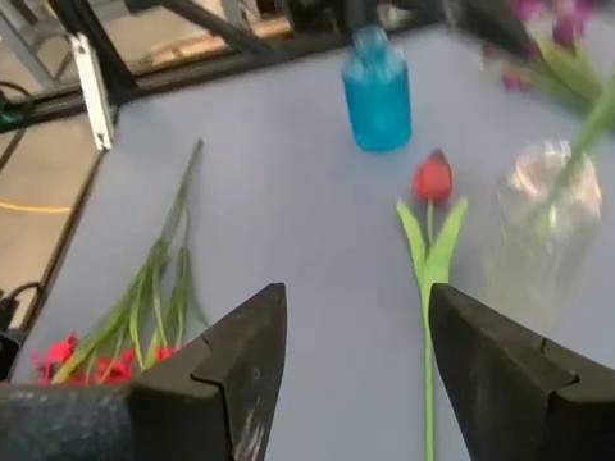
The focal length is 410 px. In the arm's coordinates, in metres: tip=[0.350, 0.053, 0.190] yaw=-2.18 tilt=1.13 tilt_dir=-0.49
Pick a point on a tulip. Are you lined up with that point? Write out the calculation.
Tulip: at (431, 179)
Going straight down, the gripper lands: below the picture
Offset right in the picture ≈ 0.047 m
Offset up in the picture ≈ 0.213 m
Picture right, in the arm's axes = (cos(yaw), sin(yaw)) = (cos(-2.18), sin(-2.18)) = (-0.572, -0.820)
Picture up, in the arm's axes = (-sin(yaw), cos(yaw)) = (0.820, -0.572)
Move = offset right · picture right + offset up · picture up = 0.047 · (-0.572, -0.820) + 0.213 · (0.820, -0.572) = (0.148, -0.160) m
Goal = tip + move = (0.350, 0.053) + (0.148, -0.160) = (0.498, -0.107) m
Distance to move = √(0.148² + (-0.160)²) = 0.218 m
Lined up (within 0.02 m)? 0.218 ≥ 0.02, so no
